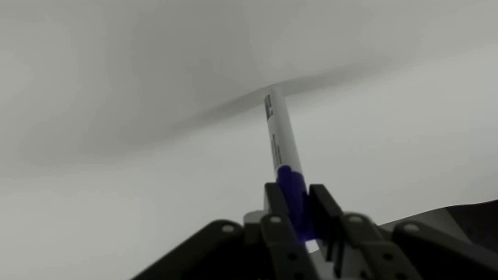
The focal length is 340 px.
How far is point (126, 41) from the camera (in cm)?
20.3
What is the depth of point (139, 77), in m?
0.22
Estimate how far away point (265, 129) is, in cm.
28.6
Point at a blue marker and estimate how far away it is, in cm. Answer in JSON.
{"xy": [284, 152], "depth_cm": 19.5}
